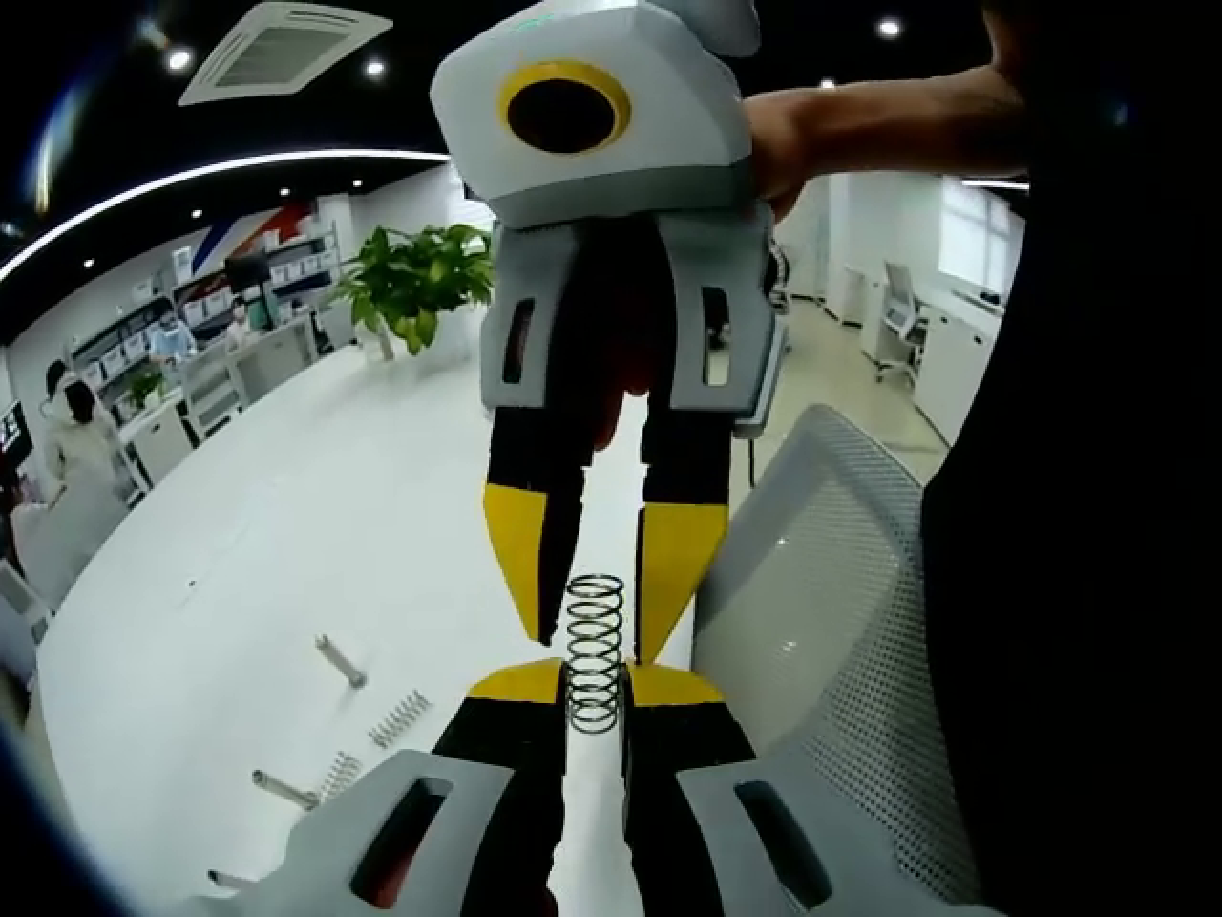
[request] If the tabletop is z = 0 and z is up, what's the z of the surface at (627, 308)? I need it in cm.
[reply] 23.0 centimeters
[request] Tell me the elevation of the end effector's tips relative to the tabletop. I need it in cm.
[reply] 14.2 centimeters
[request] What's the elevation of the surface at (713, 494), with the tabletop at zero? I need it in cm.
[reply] 19.7 centimeters
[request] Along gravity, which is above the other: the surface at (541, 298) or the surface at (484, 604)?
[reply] The surface at (541, 298)
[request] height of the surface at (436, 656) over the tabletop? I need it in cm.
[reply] 0.0 centimeters
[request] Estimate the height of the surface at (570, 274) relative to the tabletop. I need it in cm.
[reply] 24.3 centimeters
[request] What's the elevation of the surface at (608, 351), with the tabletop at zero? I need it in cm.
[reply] 21.7 centimeters
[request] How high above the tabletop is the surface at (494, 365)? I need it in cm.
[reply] 22.0 centimeters
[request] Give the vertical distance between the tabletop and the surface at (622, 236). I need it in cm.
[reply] 25.3 centimeters
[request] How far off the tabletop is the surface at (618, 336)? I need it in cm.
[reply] 22.1 centimeters
